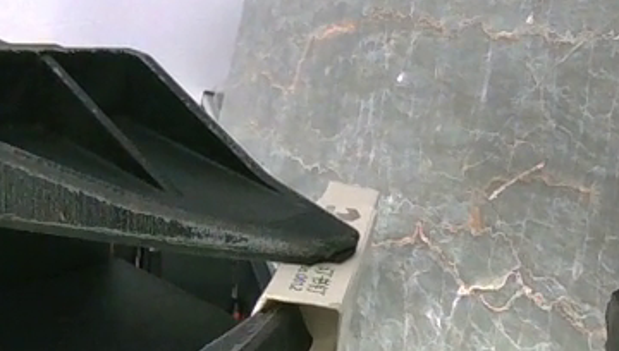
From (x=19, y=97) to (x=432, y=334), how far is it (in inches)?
7.14

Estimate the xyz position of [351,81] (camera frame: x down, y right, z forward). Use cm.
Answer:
(-5.2, 2.5, 42.2)

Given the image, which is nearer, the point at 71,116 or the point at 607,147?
the point at 71,116

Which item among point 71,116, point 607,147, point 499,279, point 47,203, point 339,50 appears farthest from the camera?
point 339,50

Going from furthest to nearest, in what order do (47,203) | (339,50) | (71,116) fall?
1. (339,50)
2. (71,116)
3. (47,203)

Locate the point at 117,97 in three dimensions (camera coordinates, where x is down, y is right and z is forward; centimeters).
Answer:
(-1.8, -4.4, 19.3)

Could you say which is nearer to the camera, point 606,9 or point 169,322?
point 169,322

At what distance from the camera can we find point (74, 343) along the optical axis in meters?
0.170

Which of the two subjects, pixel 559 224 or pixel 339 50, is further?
pixel 339 50

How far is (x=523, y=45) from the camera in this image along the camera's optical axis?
0.264 meters

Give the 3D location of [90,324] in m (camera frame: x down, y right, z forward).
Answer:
(0.034, -0.048, 0.178)

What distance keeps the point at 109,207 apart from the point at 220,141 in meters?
0.037

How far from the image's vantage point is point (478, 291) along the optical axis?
0.269m

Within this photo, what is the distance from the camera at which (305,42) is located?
1.689 ft

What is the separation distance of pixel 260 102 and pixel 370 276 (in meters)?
0.271

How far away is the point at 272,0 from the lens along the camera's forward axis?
23.85 inches

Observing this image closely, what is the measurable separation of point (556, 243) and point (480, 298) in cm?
4.8

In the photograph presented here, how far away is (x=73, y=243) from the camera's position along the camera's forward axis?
0.202 meters

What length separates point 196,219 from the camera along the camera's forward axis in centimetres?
14.9

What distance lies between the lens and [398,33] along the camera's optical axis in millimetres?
370

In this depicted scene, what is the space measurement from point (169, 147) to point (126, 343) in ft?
0.149

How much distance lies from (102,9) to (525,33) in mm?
572

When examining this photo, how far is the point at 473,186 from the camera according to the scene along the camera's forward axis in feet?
0.929
